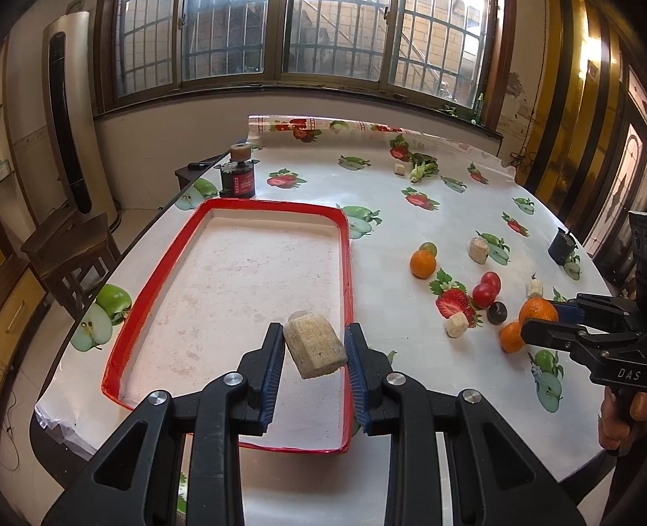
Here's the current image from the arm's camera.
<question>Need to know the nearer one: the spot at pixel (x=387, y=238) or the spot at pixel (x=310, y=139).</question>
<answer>spot at pixel (x=387, y=238)</answer>
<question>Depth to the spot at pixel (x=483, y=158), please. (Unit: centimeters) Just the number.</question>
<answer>65.5</answer>
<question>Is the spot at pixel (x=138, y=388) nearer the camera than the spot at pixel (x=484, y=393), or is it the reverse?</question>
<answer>spot at pixel (x=138, y=388)</answer>
